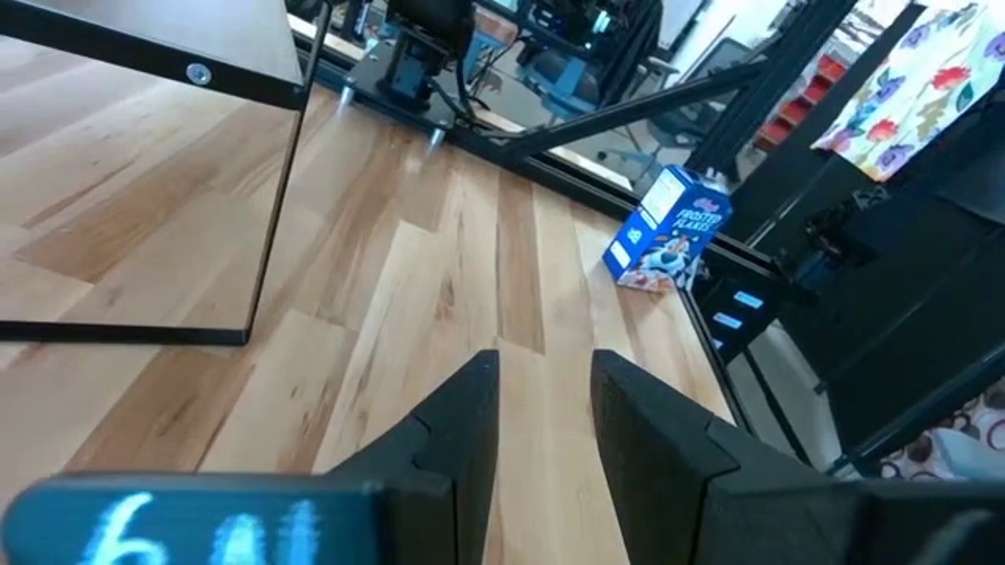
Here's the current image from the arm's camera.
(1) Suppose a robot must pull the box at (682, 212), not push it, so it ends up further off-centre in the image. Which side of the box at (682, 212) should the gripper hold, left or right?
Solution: right
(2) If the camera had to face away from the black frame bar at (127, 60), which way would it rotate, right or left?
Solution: right
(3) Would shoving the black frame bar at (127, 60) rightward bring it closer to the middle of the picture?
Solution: yes
